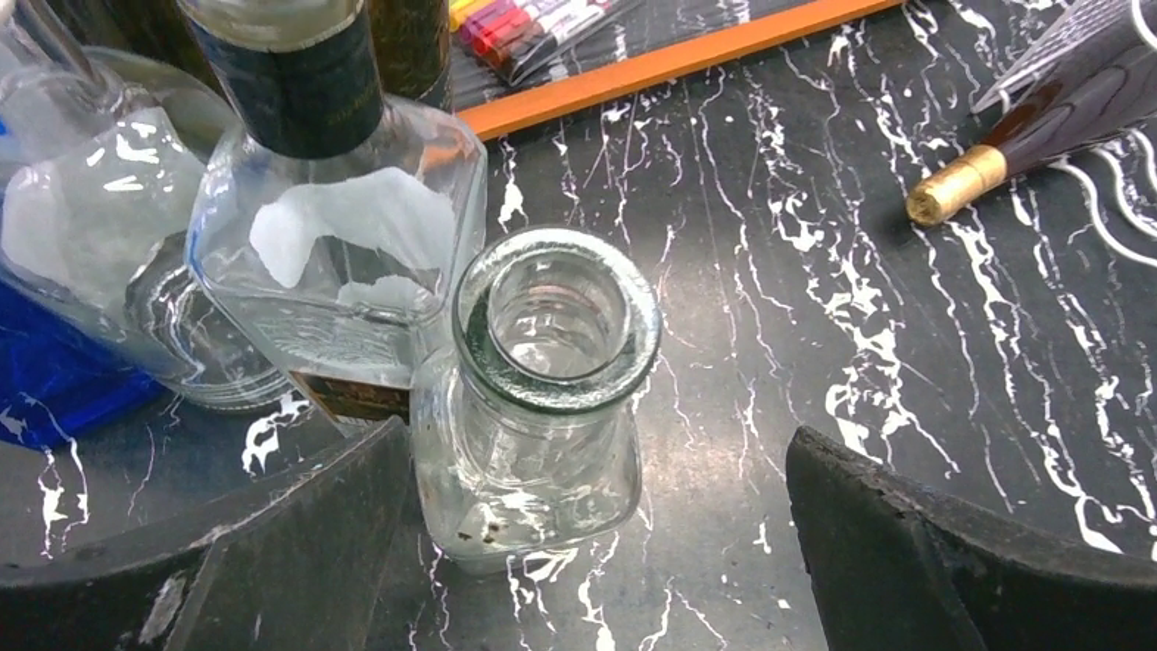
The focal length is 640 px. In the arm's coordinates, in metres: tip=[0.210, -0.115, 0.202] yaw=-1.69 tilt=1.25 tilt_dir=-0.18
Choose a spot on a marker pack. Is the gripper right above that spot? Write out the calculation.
Marker pack: at (517, 33)
Where the gripper would land: (593, 435)
Offset right in the picture ≈ -0.023 m
Offset up in the picture ≈ 0.294 m
Picture right, in the arm's axes = (cos(yaw), sin(yaw)) = (cos(-1.69), sin(-1.69)) = (-0.119, -0.993)
Picture up, in the arm's axes = (-sin(yaw), cos(yaw)) = (0.993, -0.119)
Move = offset right × picture right + offset up × picture up = -0.023 × (-0.119, -0.993) + 0.294 × (0.993, -0.119) = (0.295, -0.012) m
Target = tip + move = (0.210, -0.115) + (0.295, -0.012) = (0.505, -0.127) m
Distance to move = √(0.295² + (-0.012)²) = 0.295 m
Lined up (within 0.02 m)? 0.295 ≥ 0.02, so no
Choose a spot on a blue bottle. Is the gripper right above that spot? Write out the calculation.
Blue bottle: at (66, 386)
Where the gripper would land: (593, 435)
Offset right in the picture ≈ -0.216 m
Offset up in the picture ≈ 0.055 m
Picture right, in the arm's axes = (cos(yaw), sin(yaw)) = (cos(-1.69), sin(-1.69)) = (-0.119, -0.993)
Picture up, in the arm's axes = (-sin(yaw), cos(yaw)) = (0.993, -0.119)
Move = offset right × picture right + offset up × picture up = -0.216 × (-0.119, -0.993) + 0.055 × (0.993, -0.119) = (0.080, 0.208) m
Target = tip + move = (0.210, -0.115) + (0.080, 0.208) = (0.290, 0.093) m
Distance to move = √(0.080² + 0.208²) = 0.223 m
Lined up (within 0.02 m)? 0.223 ≥ 0.02, so no
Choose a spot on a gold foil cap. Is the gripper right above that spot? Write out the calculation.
Gold foil cap: at (972, 173)
Where the gripper would land: (593, 435)
Offset right in the picture ≈ 0.267 m
Offset up in the picture ≈ 0.218 m
Picture right, in the arm's axes = (cos(yaw), sin(yaw)) = (cos(-1.69), sin(-1.69)) = (-0.119, -0.993)
Picture up, in the arm's axes = (-sin(yaw), cos(yaw)) = (0.993, -0.119)
Move = offset right × picture right + offset up × picture up = 0.267 × (-0.119, -0.993) + 0.218 × (0.993, -0.119) = (0.185, -0.291) m
Target = tip + move = (0.210, -0.115) + (0.185, -0.291) = (0.395, -0.406) m
Distance to move = √(0.185² + (-0.291)²) = 0.345 m
Lined up (within 0.02 m)? 0.345 ≥ 0.02, so no
